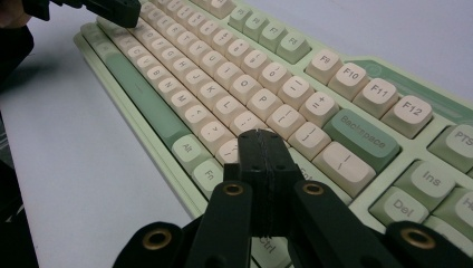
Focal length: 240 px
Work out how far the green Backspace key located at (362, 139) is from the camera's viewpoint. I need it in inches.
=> 4.9 in
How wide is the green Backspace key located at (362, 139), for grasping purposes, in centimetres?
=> 1.7 cm
